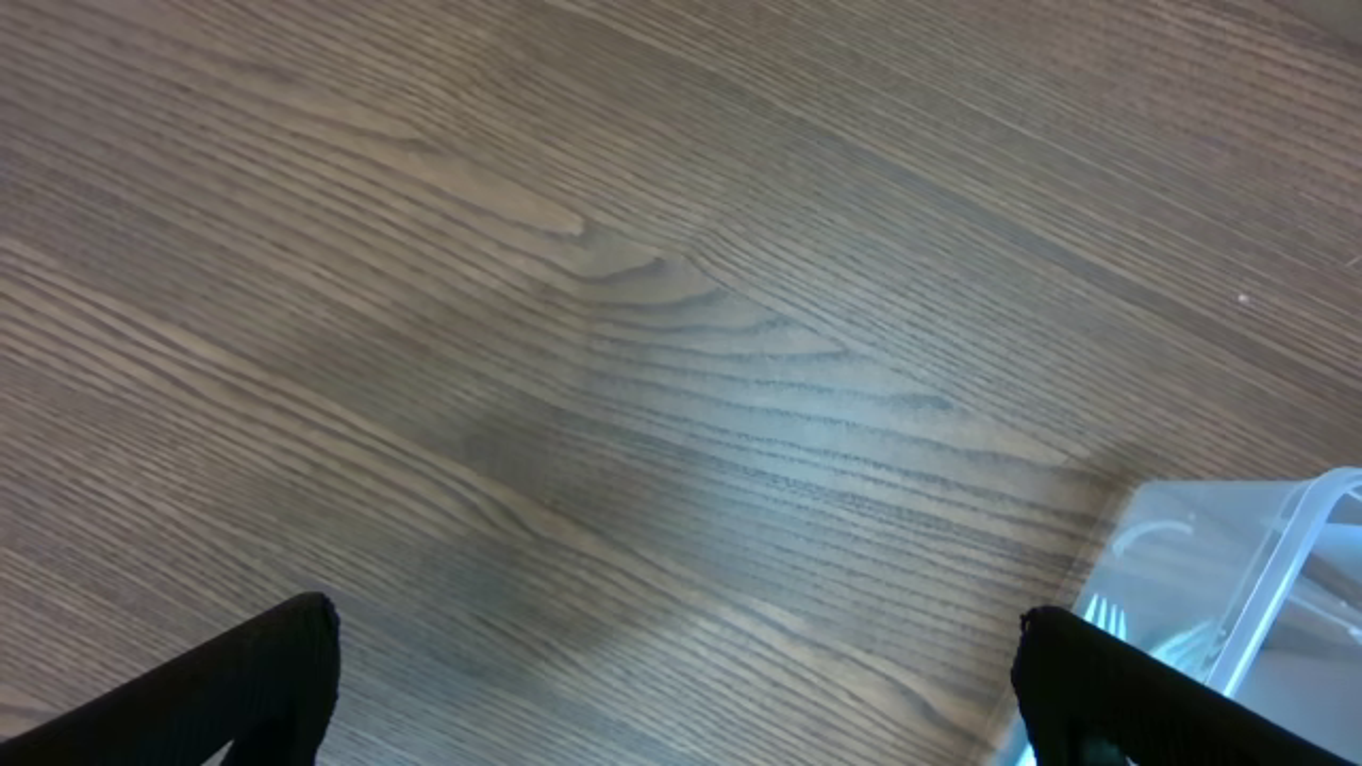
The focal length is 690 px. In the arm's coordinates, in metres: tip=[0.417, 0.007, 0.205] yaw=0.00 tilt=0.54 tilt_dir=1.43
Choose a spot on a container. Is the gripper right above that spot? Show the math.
Container: at (1241, 598)
Spot straight below the gripper: (639, 500)
Offset right in the image ≈ 0.197 m
Offset up in the image ≈ -0.025 m
Image right, in the arm's axes = (cos(yaw), sin(yaw)) = (cos(0.00), sin(0.00)) = (1.000, 0.000)
Image up, in the arm's axes = (-sin(yaw), cos(yaw)) = (0.000, 1.000)
Move = offset right · image right + offset up · image up = 0.197 · (1.000, 0.000) + (-0.025) · (0.000, 1.000) = (0.197, -0.025) m
New position = tip + move = (0.417, 0.007) + (0.197, -0.025) = (0.614, -0.018) m
Length of the move = √(0.197² + (-0.025)²) = 0.199 m
Lined up (within 0.02 m)? 0.199 ≥ 0.02, so no
